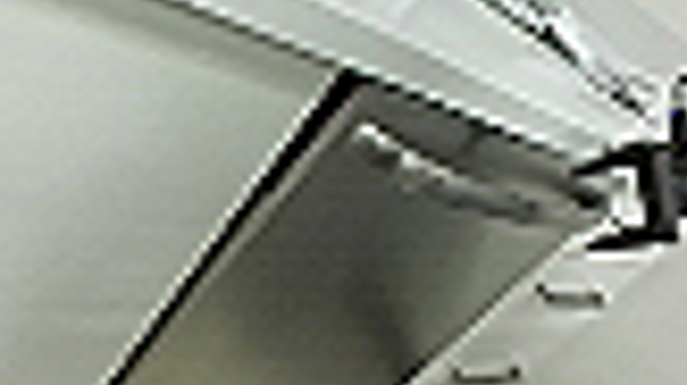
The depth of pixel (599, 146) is 942 millimetres.
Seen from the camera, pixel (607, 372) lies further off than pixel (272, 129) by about 957 millimetres.
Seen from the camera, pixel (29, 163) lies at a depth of 528 millimetres.
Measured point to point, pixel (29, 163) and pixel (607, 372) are 1370 millimetres apart.
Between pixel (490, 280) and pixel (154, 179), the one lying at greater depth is pixel (490, 280).
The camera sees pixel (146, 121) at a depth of 555 millimetres.
